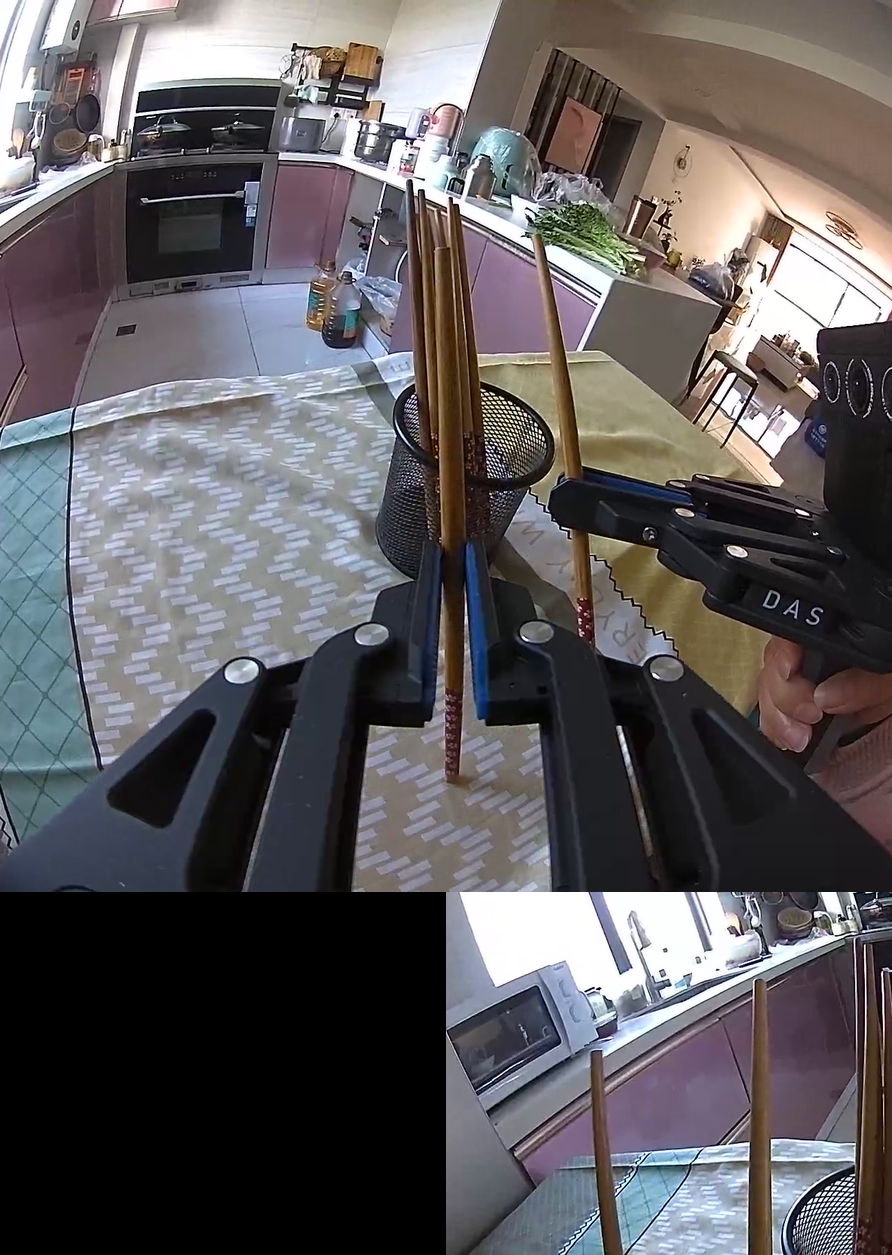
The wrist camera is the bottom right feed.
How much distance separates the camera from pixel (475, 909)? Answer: ~141.2 centimeters
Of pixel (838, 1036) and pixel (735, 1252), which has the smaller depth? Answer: Pixel (735, 1252)
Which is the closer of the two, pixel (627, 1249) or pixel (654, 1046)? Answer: Pixel (627, 1249)
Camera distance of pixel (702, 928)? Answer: ~244.2 centimeters
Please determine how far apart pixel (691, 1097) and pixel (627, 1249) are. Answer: ~73.3 centimeters
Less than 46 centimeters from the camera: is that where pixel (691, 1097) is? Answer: No
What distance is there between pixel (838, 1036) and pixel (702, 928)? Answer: ~103.8 centimeters
